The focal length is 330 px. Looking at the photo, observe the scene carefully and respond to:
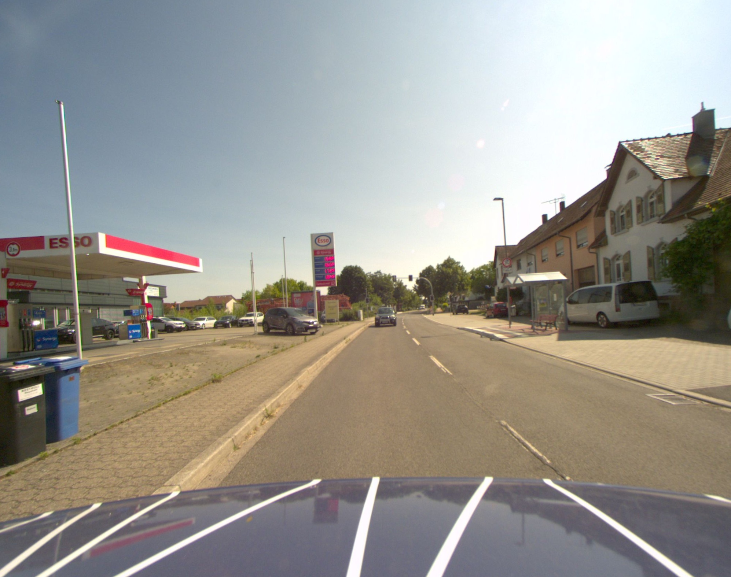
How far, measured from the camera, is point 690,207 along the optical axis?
13.3 m

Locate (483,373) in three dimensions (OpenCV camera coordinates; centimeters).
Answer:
(282, 204, 773)

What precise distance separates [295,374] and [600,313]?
1423 centimetres

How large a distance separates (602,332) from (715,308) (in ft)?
14.4

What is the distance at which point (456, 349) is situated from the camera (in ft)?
39.3

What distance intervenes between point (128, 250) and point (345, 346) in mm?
10320

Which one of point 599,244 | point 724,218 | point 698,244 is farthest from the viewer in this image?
point 599,244

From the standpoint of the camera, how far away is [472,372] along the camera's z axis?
26.1ft

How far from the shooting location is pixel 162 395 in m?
6.35

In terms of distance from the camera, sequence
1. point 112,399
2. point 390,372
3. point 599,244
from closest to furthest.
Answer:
point 112,399 → point 390,372 → point 599,244

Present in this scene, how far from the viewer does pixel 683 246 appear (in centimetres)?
1292

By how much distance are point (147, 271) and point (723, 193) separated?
26.7 meters

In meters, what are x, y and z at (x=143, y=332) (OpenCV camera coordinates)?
(-13.32, 2.73, 20.44)

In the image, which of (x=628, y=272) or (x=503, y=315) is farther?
(x=503, y=315)

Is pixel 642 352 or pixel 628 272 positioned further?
pixel 628 272

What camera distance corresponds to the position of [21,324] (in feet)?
45.6

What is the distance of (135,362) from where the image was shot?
33.7ft

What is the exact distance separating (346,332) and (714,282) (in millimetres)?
17922

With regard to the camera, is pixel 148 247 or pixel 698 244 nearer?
pixel 698 244

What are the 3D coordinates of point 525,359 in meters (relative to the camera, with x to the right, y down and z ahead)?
(4.63, 2.07, 9.39)

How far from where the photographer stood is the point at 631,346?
31.5ft

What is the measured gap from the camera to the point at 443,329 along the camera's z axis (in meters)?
21.9

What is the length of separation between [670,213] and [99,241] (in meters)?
24.0
